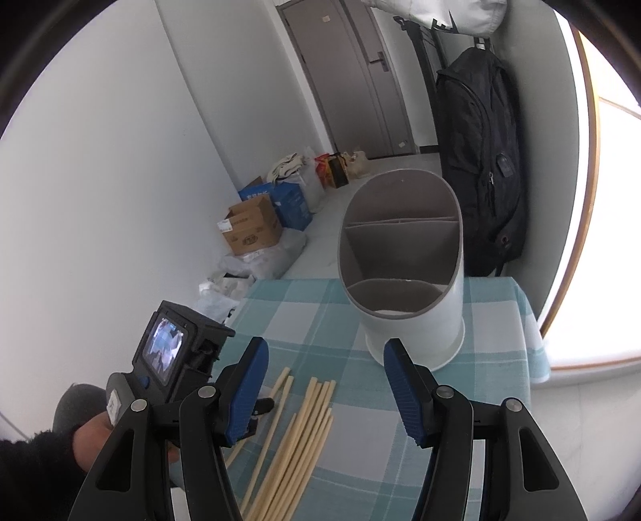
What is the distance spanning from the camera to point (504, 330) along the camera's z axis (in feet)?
0.746

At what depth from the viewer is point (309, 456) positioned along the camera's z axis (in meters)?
0.199

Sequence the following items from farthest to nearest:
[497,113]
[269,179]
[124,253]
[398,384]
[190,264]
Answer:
[269,179] > [190,264] > [124,253] > [497,113] > [398,384]

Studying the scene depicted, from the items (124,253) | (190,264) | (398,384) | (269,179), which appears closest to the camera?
(398,384)

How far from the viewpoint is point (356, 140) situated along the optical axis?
2.244 meters

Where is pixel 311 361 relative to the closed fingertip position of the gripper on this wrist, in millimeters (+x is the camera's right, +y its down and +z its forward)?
(-22, 67, 166)

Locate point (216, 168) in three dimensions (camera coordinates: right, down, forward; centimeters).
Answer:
(-61.0, -60.1, 116.4)

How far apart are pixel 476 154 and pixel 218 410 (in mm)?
422

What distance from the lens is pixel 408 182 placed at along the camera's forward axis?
209 mm

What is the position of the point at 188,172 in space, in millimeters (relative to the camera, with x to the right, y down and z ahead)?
(-693, -523, 1010)

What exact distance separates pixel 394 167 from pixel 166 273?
1855 mm

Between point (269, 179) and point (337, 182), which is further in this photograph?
point (337, 182)

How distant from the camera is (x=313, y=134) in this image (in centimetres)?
213.0

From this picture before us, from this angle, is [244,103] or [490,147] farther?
[244,103]

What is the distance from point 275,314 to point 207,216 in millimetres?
1011

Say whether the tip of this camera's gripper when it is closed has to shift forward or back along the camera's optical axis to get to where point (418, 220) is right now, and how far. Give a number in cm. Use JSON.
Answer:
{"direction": "forward", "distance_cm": 6.2}

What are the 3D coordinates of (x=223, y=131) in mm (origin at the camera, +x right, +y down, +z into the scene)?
(-625, -873, 1192)

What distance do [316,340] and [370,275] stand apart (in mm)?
124

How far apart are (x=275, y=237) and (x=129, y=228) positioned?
713 millimetres

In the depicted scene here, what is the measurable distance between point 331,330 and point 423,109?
232.0 cm

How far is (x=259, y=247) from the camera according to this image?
121.3 centimetres

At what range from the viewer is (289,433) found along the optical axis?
22.5cm

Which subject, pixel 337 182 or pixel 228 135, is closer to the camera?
pixel 228 135

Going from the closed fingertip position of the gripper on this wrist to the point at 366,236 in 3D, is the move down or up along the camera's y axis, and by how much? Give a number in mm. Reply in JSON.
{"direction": "up", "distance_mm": 74}

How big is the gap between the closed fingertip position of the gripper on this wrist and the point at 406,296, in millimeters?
92

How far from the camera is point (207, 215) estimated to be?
3.759 feet

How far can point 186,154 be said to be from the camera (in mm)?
975
